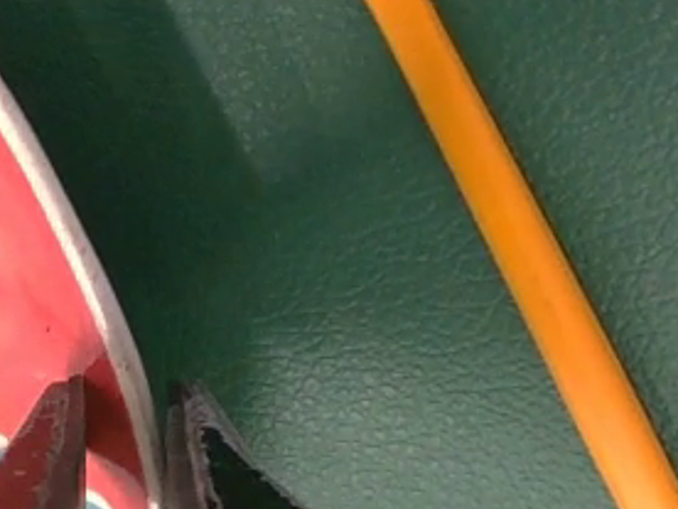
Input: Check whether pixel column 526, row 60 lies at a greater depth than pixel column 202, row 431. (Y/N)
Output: Y
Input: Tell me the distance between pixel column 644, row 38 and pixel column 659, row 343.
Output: 40 mm
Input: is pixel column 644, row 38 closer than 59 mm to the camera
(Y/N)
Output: N
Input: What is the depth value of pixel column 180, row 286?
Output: 163 mm
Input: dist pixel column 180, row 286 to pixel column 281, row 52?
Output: 40 mm
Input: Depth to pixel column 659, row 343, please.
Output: 149 mm
